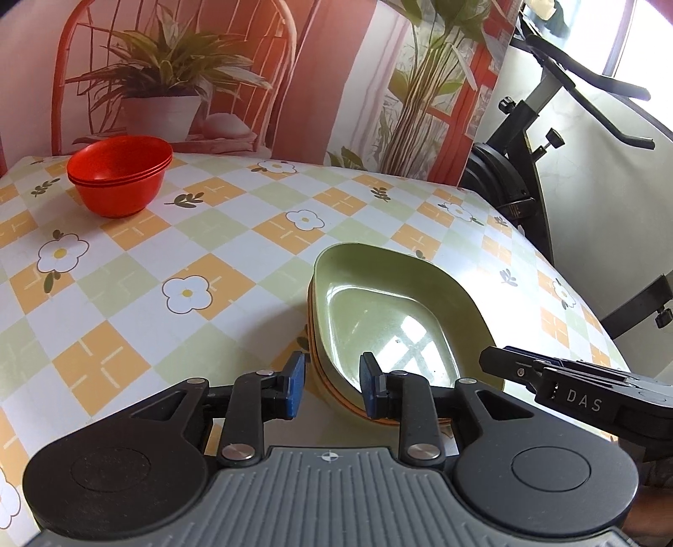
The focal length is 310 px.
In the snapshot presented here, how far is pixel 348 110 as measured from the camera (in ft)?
1.839

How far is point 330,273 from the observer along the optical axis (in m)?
0.228

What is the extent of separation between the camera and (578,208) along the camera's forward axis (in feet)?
2.597

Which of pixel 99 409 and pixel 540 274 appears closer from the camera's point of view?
pixel 99 409

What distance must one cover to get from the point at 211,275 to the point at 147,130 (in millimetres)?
381

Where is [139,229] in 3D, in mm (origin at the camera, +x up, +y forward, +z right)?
(54, 265, -187)

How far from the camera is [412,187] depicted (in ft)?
1.729

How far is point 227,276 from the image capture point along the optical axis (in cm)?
25.6

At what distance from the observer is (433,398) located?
0.091 metres

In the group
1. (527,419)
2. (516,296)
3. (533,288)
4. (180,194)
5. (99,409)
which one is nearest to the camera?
(527,419)

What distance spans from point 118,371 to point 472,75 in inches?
32.84

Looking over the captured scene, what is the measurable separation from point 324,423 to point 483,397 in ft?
0.422

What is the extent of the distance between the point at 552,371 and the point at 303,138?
58.4 centimetres

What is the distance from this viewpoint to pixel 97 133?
0.389 metres

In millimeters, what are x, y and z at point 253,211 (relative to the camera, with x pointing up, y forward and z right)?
(80, 335, -84)

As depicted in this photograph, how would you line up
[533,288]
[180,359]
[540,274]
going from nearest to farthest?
[180,359], [533,288], [540,274]

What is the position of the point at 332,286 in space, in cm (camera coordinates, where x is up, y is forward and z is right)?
(-0.2, 22.9, 0.2)

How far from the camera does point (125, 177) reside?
222mm

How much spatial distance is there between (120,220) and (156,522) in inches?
12.34

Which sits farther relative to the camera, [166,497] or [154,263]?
[154,263]

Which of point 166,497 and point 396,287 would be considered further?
point 396,287

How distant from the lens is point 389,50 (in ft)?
1.581

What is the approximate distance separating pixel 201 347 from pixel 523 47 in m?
1.348
